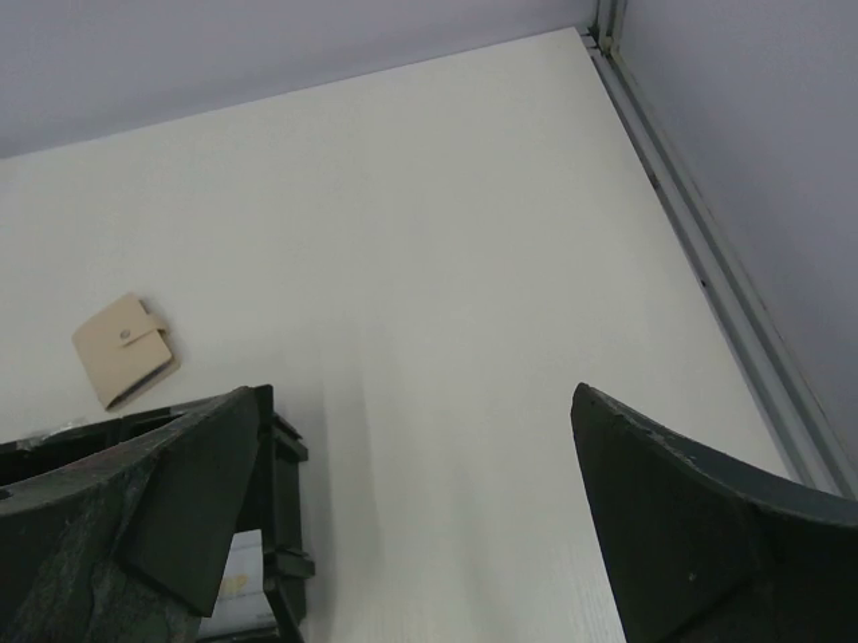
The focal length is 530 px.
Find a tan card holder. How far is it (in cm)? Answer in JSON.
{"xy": [126, 355], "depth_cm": 49.9}
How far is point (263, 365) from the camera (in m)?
0.490
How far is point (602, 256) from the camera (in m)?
0.493
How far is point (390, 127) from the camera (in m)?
0.629
